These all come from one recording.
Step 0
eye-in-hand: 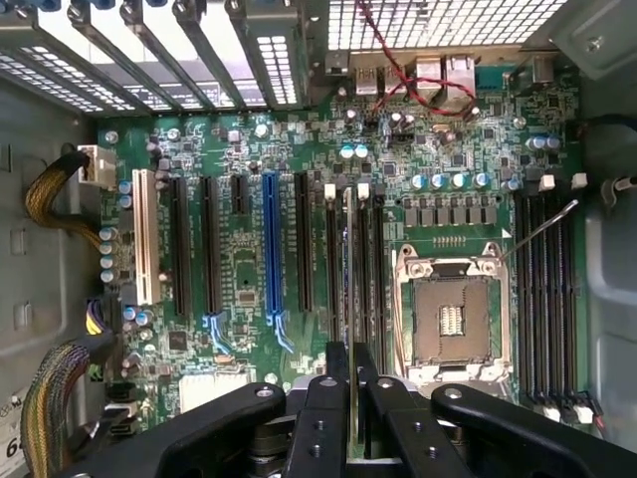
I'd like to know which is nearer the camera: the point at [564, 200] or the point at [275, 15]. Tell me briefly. The point at [275, 15].
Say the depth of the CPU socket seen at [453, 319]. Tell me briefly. 25.9 cm or so.
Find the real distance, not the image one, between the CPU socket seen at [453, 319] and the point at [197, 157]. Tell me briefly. roughly 20.1 cm
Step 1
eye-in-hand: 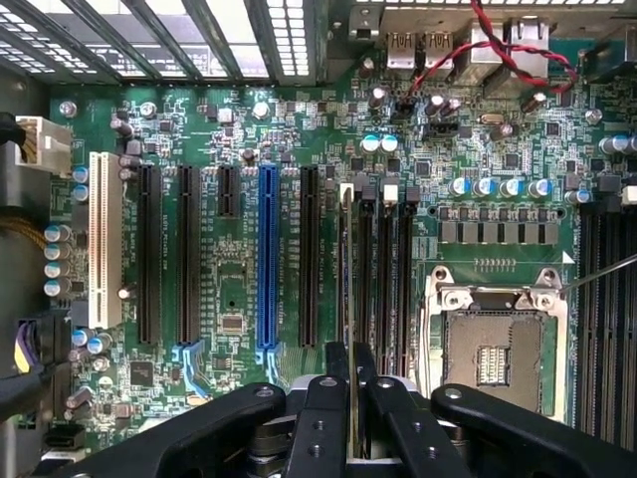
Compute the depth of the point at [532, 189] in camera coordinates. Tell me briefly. It's 19.6 cm away.
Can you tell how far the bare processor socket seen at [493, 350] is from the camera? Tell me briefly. About 20.1 cm.
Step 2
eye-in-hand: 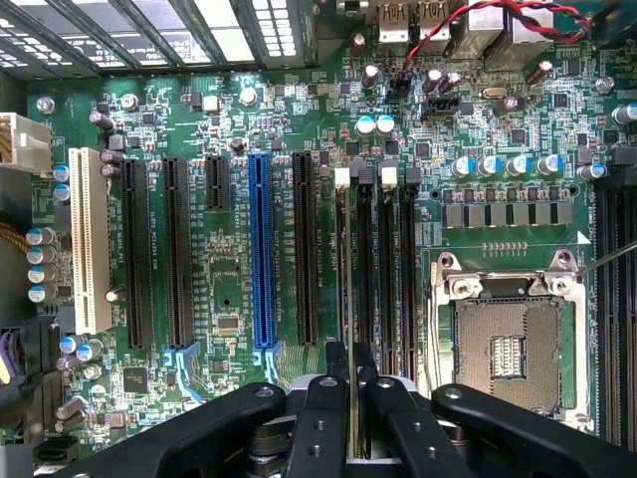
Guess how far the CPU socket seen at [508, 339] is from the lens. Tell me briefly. 18.7 cm from the camera.
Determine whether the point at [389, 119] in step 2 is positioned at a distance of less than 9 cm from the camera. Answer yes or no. No
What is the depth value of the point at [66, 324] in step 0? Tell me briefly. Depth: 23.4 cm.
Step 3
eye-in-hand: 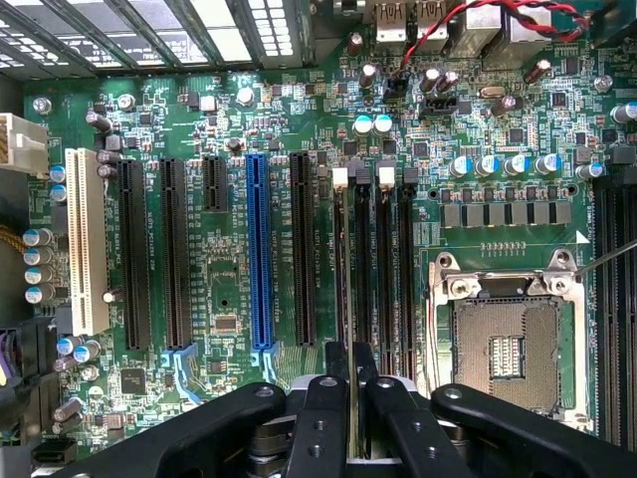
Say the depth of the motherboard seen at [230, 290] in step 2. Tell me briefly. Estimated at 19.2 cm.
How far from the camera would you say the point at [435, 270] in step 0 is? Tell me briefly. Somewhere near 25.8 cm.
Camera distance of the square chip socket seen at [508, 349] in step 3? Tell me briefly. 18.7 cm.
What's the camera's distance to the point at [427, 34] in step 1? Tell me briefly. Roughly 18.3 cm.
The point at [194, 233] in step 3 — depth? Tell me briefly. It's about 19.1 cm away.
